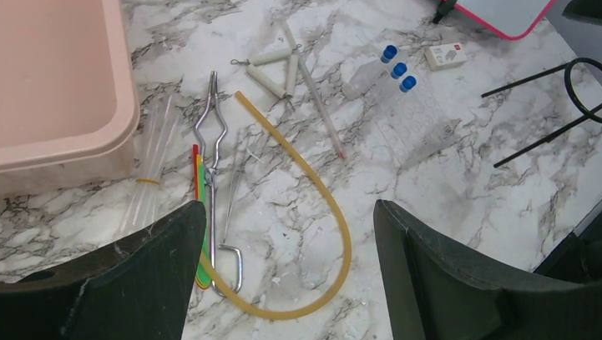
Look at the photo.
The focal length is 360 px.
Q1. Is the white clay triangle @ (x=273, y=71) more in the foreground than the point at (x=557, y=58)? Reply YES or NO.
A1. YES

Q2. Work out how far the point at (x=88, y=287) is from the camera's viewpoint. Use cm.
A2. 6.9 centimetres

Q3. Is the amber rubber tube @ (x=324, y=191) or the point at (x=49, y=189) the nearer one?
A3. the point at (x=49, y=189)

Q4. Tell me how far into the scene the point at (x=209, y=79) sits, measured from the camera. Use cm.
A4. 40.2 centimetres

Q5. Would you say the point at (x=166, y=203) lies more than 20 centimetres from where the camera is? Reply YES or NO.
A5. YES

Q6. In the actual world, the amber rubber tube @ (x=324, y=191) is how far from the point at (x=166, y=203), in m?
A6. 0.165 metres

